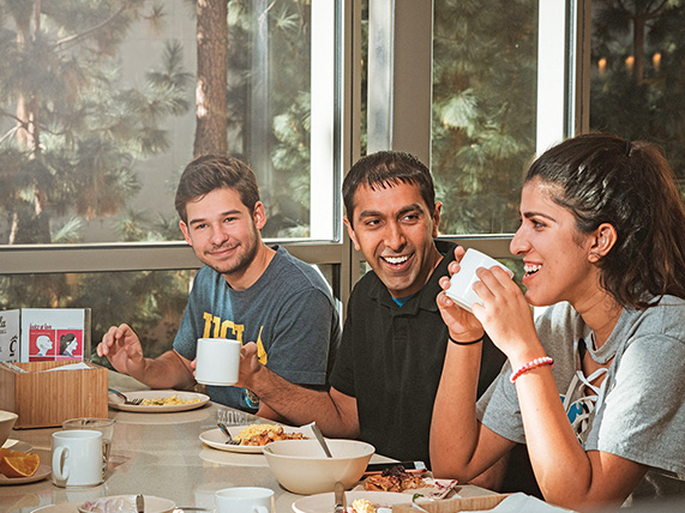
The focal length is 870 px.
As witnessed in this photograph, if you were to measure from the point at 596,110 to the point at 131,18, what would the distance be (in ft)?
7.04

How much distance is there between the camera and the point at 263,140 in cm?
326

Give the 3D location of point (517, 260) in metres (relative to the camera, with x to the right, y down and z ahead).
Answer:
(0.77, 0.02, 3.79)

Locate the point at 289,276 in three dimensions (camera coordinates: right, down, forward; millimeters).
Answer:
(-154, 58, 2534)

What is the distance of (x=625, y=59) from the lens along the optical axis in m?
4.06

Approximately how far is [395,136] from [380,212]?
1231mm

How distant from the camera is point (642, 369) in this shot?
1.41 m

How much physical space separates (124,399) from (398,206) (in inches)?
33.2

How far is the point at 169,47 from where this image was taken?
305 cm

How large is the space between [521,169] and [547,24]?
25.9 inches

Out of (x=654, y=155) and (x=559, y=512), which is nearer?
(x=559, y=512)

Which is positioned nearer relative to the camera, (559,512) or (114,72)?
(559,512)

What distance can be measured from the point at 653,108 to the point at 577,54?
1.83 ft

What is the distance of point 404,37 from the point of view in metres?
3.33

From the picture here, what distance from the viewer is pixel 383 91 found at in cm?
333

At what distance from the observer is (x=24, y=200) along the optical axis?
2.79 metres

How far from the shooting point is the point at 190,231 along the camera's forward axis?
2757mm

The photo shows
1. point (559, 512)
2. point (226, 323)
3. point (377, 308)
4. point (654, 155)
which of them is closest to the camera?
point (559, 512)

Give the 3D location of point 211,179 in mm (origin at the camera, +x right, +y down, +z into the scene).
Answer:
(-421, -249, 2801)

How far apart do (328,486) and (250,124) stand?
6.86 feet

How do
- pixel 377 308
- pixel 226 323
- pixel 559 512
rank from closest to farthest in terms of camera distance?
pixel 559 512
pixel 377 308
pixel 226 323

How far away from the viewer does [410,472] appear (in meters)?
1.43

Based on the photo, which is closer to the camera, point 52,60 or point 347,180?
point 347,180
